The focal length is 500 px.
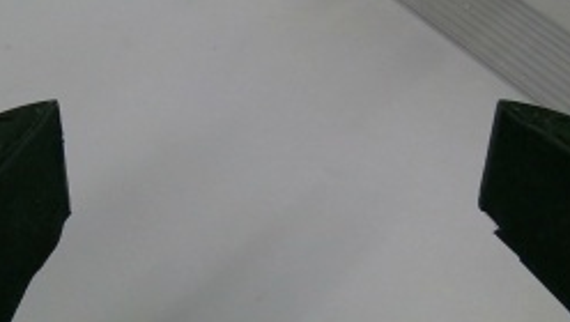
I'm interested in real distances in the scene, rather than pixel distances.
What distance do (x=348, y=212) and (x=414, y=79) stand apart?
113mm

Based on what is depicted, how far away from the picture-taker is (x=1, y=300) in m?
0.07

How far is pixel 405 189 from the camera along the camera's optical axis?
0.27 m

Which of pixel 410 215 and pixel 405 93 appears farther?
pixel 405 93

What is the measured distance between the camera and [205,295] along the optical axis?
214 millimetres

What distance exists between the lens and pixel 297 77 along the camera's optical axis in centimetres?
29.6

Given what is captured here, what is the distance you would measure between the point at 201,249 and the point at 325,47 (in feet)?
0.52

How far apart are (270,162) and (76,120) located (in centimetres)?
10.0

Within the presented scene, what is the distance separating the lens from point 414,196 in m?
0.27

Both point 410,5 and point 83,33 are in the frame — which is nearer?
point 83,33

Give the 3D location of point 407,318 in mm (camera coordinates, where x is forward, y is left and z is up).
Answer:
(232, -54, -70)

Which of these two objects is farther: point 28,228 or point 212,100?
point 212,100

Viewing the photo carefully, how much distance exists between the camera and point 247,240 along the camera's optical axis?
23.2cm

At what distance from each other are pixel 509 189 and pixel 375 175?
17.6cm

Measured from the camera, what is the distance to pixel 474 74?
33.7 cm

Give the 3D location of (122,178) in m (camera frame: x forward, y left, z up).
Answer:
(0.233, 0.078, -0.008)

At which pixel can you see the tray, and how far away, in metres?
[541, 12], 0.392 metres

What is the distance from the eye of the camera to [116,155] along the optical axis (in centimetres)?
23.8
